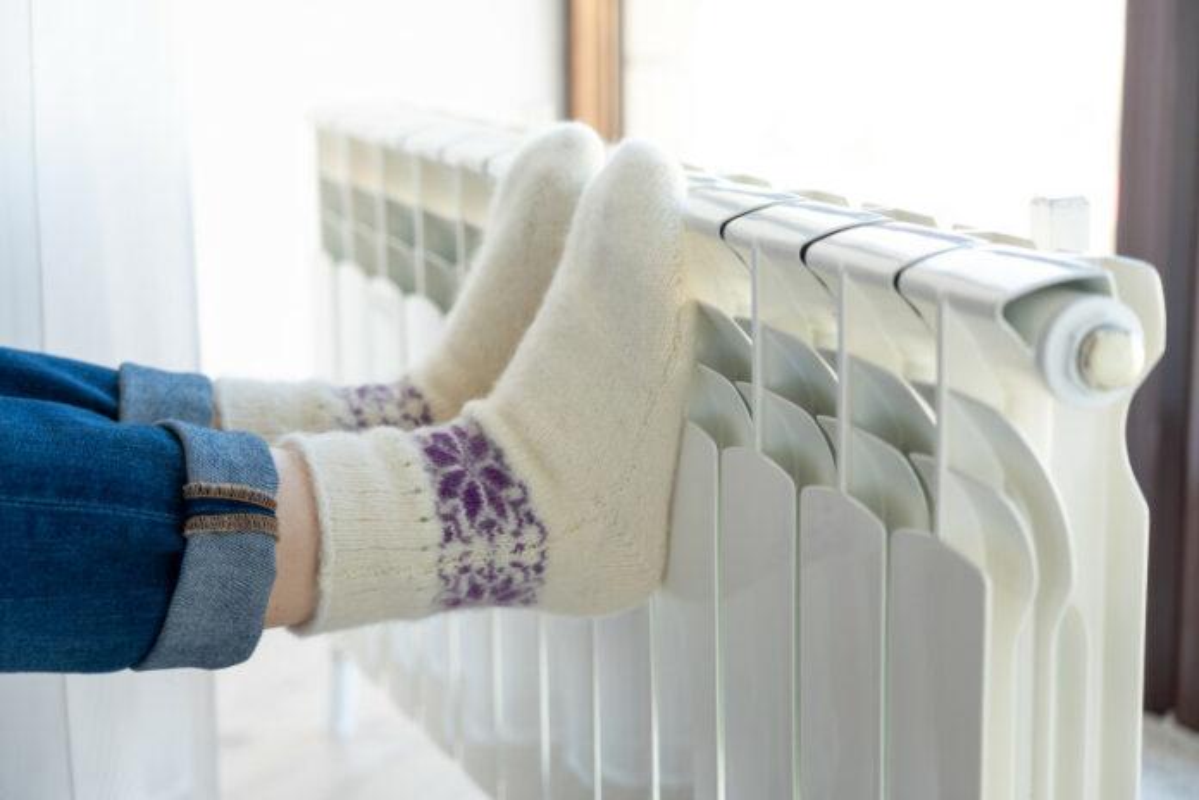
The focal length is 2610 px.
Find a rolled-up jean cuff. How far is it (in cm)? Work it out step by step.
Position in the image: (221, 550)
Edge pixels: (205, 668), (235, 431)
Span in the image = √((235 − 205)² + (668 − 431)²) = 239 px
Real span ≈ 12.1 cm
Distance from the camera = focal length × real span ÷ span in the image = 2610 × 12.1 ÷ 239 = 132.1 cm
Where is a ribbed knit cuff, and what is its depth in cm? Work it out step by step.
Position in the image: (371, 528)
Edge pixels: (362, 433), (381, 619)
Span in the image = √((381 − 362)² + (619 − 433)²) = 187 px
Real span ≈ 9.9 cm
Distance from the camera = focal length × real span ÷ span in the image = 2610 × 9.9 ÷ 187 = 138.2 cm
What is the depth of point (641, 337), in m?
1.387
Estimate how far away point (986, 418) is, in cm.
117.9
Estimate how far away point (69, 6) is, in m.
1.698
